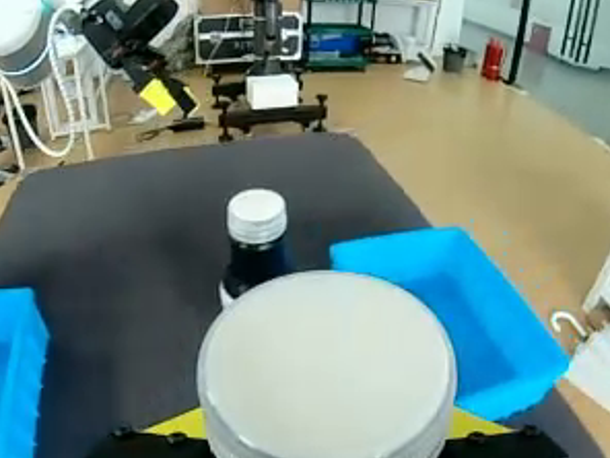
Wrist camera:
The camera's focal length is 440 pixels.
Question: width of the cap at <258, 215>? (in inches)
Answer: 1.5

